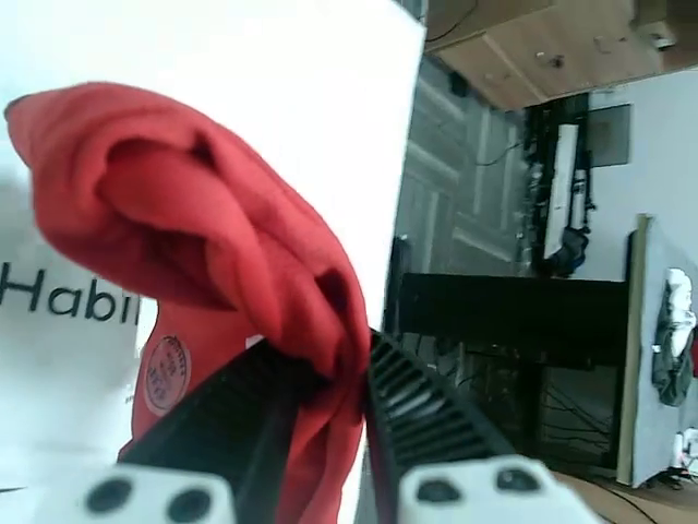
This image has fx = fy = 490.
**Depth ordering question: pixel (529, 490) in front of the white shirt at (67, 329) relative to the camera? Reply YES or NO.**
YES

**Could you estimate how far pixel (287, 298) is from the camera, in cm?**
11.1 centimetres from the camera.

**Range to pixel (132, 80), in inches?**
It's about 10.6 inches away.

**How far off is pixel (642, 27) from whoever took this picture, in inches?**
It's about 53.4 inches away.

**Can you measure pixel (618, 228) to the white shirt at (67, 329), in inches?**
My estimate is 90.1 inches.

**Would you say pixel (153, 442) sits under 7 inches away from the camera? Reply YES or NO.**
YES

